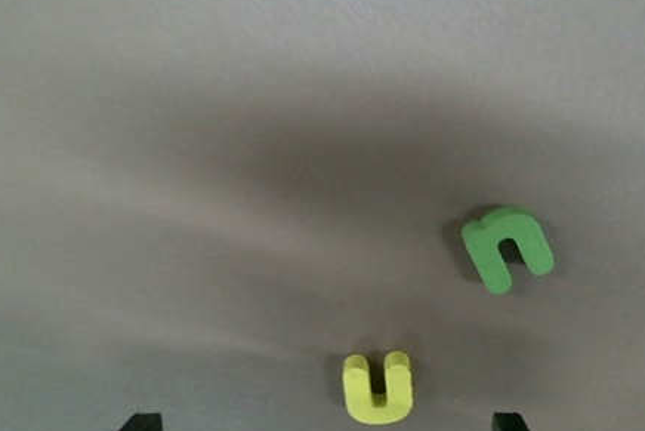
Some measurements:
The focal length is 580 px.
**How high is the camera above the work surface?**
About 17.1 cm.

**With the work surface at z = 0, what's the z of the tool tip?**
About 3.6 cm.

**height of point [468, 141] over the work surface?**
About 0.0 cm.

